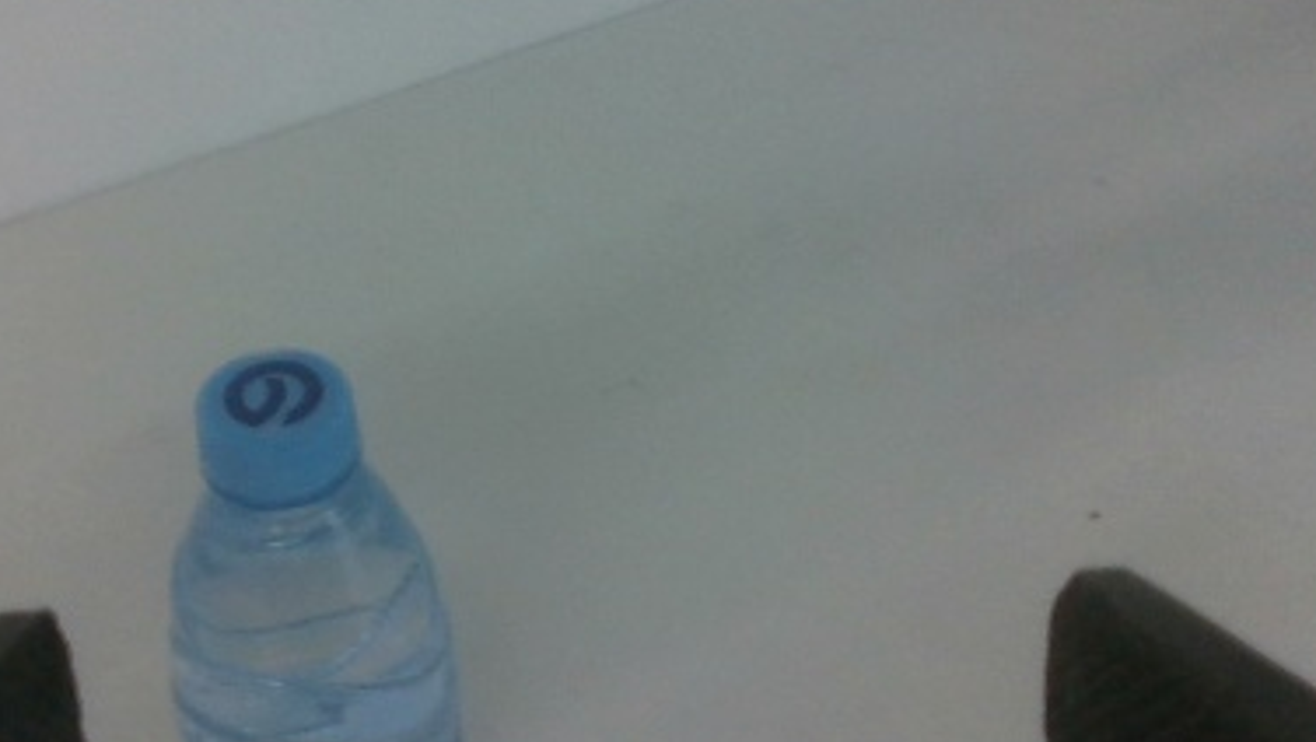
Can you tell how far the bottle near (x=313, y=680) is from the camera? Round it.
32 cm
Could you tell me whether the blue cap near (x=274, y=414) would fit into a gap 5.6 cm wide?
Yes
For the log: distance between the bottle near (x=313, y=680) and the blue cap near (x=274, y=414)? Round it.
6 cm
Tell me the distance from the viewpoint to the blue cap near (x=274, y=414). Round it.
31 cm
